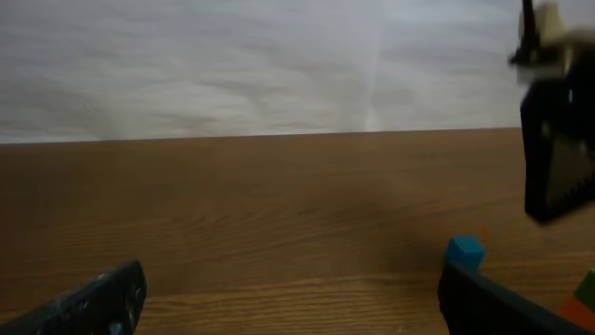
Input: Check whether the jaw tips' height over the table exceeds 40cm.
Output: no
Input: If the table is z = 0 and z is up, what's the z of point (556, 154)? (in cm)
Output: Its height is 17.7cm.
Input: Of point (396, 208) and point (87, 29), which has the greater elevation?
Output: It's point (87, 29).
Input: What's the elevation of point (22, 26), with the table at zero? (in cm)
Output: It's 21.0cm up.
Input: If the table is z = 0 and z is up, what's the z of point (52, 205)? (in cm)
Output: Its height is 0.0cm.
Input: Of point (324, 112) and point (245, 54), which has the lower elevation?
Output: It's point (324, 112).
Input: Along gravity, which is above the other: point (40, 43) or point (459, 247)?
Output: It's point (40, 43).
